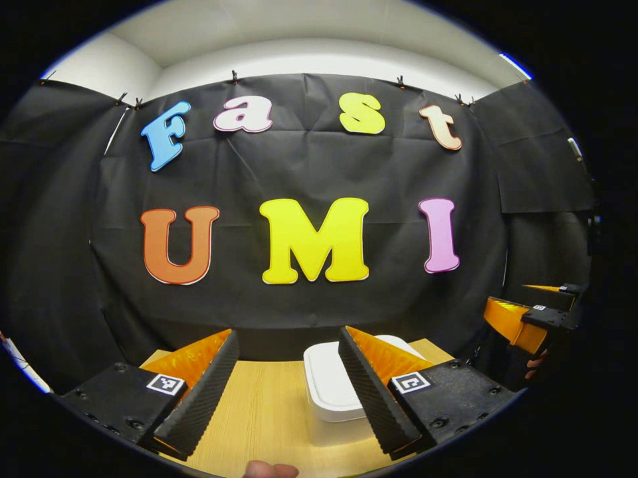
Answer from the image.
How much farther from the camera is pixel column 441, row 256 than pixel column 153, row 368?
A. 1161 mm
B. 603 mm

B. 603 mm

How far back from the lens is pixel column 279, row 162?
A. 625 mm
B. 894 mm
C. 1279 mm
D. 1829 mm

A. 625 mm

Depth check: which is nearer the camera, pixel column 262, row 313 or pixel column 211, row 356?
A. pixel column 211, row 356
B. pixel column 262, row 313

A. pixel column 211, row 356

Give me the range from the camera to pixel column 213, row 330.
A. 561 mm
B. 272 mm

A. 561 mm

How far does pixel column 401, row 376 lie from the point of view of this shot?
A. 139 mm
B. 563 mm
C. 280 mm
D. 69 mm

D. 69 mm

